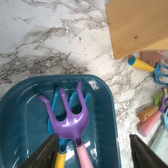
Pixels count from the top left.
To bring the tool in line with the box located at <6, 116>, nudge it left.
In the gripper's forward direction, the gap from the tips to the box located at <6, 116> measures 31 millimeters.
